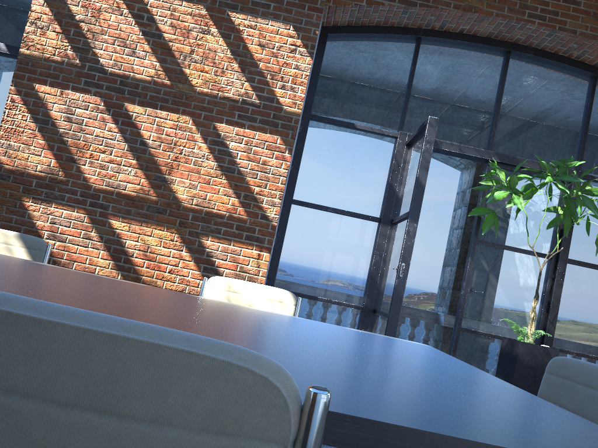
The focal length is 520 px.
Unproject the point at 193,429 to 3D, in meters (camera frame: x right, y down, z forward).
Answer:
(-0.09, 0.16, 0.45)

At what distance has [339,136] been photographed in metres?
4.87

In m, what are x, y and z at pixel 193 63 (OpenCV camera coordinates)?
(-0.90, -1.54, 4.39)

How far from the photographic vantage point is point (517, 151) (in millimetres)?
4912

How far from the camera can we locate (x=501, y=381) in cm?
165

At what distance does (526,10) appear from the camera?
453cm

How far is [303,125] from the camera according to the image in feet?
15.7

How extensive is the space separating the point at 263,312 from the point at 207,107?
2558 mm

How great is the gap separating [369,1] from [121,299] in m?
3.83

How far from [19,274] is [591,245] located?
484cm

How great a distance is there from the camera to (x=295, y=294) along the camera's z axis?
15.5ft

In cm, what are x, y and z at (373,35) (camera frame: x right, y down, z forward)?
(70, -198, 489)

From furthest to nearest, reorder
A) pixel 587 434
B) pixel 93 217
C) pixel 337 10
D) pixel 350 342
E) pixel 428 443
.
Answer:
pixel 337 10
pixel 93 217
pixel 350 342
pixel 587 434
pixel 428 443

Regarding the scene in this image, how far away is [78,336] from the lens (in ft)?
1.43

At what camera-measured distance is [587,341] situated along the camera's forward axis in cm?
482

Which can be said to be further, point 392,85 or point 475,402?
point 392,85

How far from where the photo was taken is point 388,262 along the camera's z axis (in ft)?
15.1

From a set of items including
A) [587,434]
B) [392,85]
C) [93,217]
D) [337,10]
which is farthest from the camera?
[392,85]

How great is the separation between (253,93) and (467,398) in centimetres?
370

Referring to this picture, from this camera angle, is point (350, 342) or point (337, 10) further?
point (337, 10)

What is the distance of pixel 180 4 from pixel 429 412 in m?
4.39

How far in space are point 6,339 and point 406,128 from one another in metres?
4.78
